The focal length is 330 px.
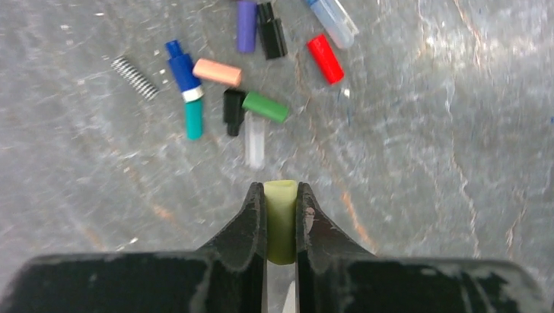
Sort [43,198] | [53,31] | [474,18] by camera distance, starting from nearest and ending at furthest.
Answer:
[474,18] → [53,31] → [43,198]

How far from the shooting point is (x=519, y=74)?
0.19 m

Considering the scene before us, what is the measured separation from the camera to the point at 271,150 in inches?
9.89

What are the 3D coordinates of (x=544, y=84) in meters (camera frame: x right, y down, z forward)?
(0.160, -0.043, 0.189)

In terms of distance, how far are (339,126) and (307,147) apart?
2.9cm

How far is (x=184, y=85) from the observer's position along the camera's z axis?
227mm

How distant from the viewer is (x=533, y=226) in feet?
0.77

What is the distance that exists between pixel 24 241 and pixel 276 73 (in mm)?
354

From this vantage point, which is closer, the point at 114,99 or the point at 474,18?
the point at 474,18

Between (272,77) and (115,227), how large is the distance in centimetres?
22.8

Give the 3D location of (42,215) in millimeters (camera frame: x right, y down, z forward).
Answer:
(-241, 61, 346)

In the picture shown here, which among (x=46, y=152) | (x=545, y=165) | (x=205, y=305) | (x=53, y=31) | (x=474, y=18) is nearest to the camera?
(x=205, y=305)

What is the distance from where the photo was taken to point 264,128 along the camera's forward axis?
0.778 ft

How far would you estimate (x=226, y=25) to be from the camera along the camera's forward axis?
21.3 cm

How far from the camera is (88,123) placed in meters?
0.28

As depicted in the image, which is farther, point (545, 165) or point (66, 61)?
point (66, 61)

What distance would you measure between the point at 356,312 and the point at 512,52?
0.21 metres

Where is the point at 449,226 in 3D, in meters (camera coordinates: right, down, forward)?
(0.133, 0.054, 0.250)

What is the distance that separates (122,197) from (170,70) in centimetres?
14.1

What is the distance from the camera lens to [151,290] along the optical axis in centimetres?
3.4

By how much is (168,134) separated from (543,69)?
0.26 meters

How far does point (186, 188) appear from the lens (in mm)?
287

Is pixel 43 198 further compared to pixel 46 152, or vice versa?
pixel 43 198
